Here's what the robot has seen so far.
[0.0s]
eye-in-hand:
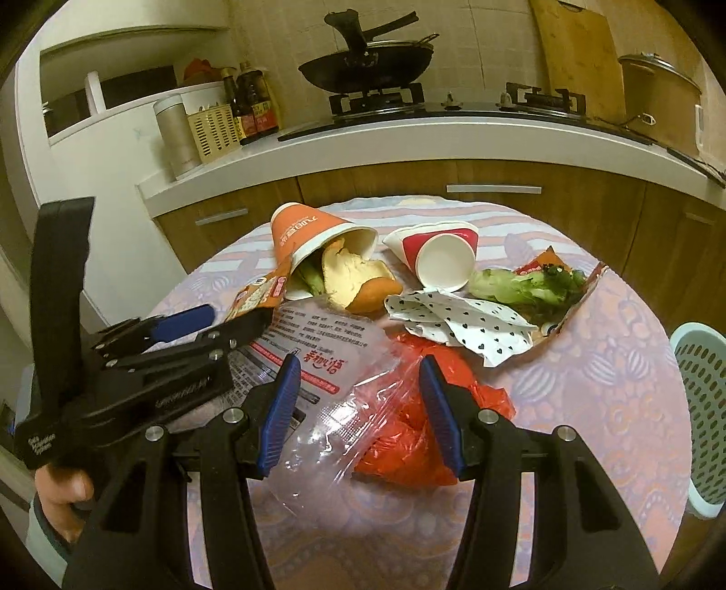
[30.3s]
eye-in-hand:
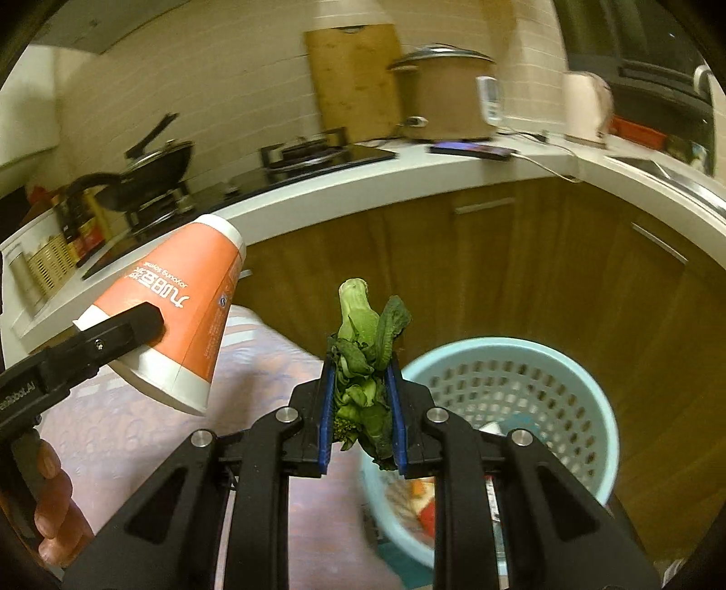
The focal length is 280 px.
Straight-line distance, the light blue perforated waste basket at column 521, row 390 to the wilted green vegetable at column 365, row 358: 312 mm.
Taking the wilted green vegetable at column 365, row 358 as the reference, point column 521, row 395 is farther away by 207 mm.
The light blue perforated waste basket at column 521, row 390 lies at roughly 316 mm from the camera.
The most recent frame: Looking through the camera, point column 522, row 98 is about 729 mm away.
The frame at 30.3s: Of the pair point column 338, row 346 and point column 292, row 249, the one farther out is point column 292, row 249.
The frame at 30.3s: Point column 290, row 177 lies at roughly 441 mm from the camera.
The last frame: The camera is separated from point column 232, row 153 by 769 mm.
